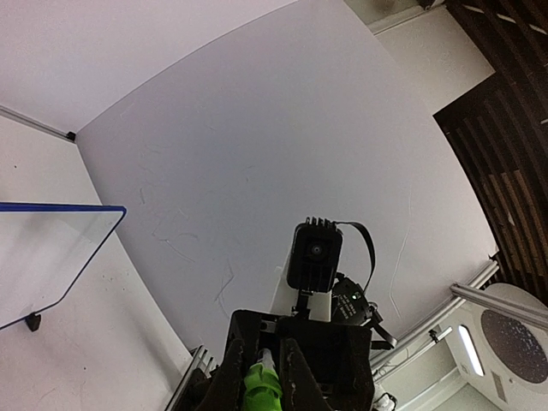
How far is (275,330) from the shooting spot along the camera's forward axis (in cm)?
20.3

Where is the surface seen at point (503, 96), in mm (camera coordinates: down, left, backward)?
(-673, -1532, -1377)

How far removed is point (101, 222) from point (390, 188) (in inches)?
27.74

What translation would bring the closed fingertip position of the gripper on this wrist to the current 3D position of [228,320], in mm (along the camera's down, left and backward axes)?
(278, 106, -656)

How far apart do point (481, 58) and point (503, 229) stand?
1.488m

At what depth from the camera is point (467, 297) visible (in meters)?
0.655

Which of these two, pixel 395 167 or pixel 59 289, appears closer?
pixel 59 289

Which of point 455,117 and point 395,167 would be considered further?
point 455,117

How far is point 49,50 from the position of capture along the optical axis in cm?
45.3

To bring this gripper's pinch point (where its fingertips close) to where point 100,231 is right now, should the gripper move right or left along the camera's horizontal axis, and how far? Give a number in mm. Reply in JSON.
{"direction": "left", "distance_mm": 222}

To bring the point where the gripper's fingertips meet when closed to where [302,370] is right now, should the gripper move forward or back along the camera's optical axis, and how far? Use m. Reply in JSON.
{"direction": "back", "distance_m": 0.023}

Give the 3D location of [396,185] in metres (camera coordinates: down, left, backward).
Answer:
(-0.041, -0.364, -0.762)

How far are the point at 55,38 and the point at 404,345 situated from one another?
116.8cm

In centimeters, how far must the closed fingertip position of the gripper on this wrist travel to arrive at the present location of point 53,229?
25.6

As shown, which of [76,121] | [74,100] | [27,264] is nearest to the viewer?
[27,264]

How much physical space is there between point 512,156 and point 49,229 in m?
2.370

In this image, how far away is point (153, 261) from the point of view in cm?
76.0

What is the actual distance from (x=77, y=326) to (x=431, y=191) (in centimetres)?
91.6

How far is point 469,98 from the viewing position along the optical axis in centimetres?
171.3

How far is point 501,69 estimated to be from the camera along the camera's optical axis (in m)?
1.268

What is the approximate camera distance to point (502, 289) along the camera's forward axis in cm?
200.5

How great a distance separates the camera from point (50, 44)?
43.9 centimetres

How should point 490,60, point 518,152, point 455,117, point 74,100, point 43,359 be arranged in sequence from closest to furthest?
point 43,359 → point 74,100 → point 490,60 → point 518,152 → point 455,117

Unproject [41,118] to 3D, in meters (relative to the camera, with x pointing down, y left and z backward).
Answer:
(-0.223, 0.616, -0.612)

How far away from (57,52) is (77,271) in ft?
1.588

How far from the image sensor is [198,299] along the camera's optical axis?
2.469ft
